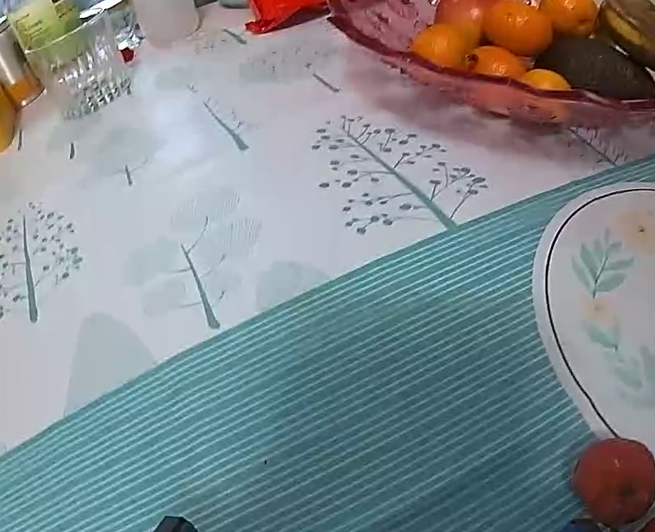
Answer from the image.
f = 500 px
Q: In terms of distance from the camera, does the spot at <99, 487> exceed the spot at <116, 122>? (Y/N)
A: N
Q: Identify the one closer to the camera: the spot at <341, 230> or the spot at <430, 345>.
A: the spot at <430, 345>
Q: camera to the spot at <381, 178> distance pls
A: about 11.3 in
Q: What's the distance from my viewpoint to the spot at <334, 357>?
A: about 8.4 in
